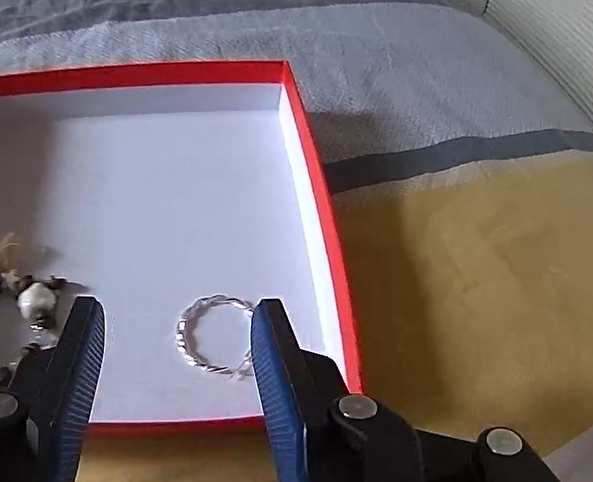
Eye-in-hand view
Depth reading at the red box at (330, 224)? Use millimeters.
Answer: Roughly 225 mm.
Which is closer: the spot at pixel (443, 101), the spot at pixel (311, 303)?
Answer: It's the spot at pixel (311, 303).
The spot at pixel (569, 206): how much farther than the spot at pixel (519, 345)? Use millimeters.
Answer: About 68 mm.
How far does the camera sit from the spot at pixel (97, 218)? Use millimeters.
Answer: Looks like 251 mm.
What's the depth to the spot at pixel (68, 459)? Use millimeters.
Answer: Somewhere near 68 mm.
